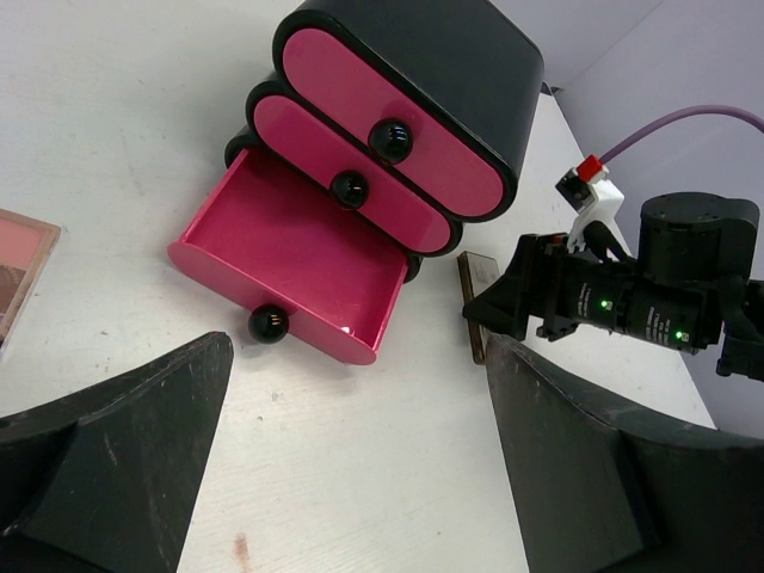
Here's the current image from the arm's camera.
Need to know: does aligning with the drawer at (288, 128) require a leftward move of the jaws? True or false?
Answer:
true
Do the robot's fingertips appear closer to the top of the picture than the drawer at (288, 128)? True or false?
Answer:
false
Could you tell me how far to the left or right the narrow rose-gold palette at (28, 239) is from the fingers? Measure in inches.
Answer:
8.9 inches to the left
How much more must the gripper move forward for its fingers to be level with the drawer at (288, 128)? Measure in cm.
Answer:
about 23.0 centimetres
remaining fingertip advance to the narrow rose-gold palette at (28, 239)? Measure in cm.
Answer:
about 13.8 centimetres
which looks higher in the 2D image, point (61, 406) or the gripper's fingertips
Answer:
the gripper's fingertips
